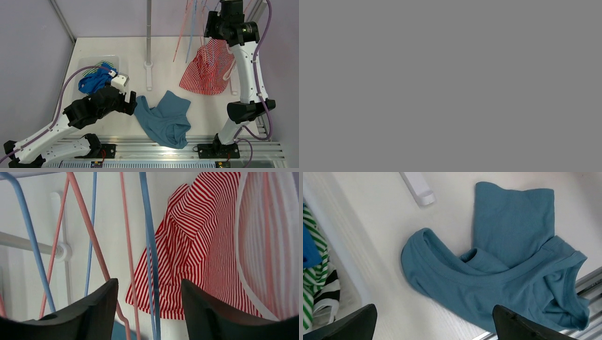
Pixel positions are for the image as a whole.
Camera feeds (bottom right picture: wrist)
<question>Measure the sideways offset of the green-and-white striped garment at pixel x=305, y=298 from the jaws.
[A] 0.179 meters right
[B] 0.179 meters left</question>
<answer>[B]</answer>
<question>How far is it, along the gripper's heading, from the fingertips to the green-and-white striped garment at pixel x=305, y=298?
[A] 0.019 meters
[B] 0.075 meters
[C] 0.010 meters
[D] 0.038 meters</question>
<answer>[B]</answer>
